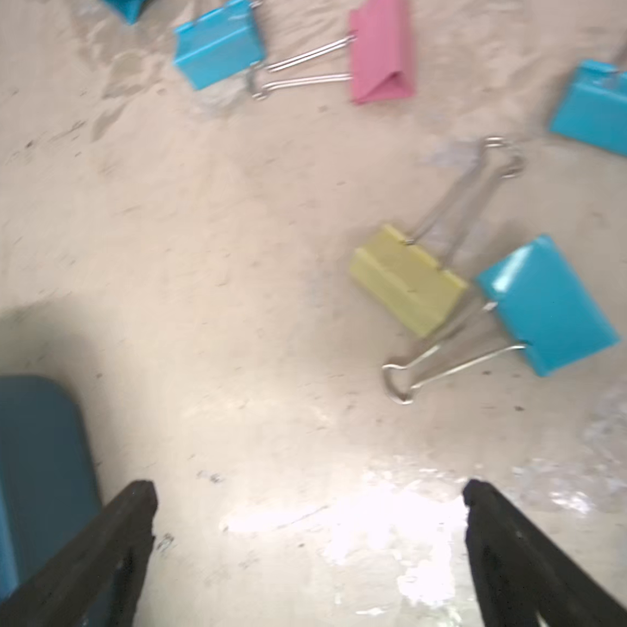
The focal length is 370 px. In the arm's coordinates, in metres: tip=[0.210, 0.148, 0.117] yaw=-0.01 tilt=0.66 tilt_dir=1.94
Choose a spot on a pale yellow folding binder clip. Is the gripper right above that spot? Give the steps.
Pale yellow folding binder clip: pixel (410, 281)
Spot straight below the gripper: (365, 429)
Gap right in the image ~ 0.026 m
Gap up in the image ~ 0.069 m
Image right, in the arm's axes = (cos(yaw), sin(yaw)) = (cos(-0.01), sin(-0.01)) = (1.000, -0.010)
Image up, in the arm's axes = (-sin(yaw), cos(yaw)) = (0.010, 1.000)
Move = gap right * image right + gap up * image up = 0.026 * (1.000, -0.010) + 0.069 * (0.010, 1.000) = (0.027, 0.069) m
New position = tip + move = (0.210, 0.148) + (0.027, 0.069) = (0.237, 0.217) m
Length of the move = sqrt(0.027**2 + 0.069**2) = 0.074 m
Lined up (within 0.02 m)? 0.074 >= 0.02, so no
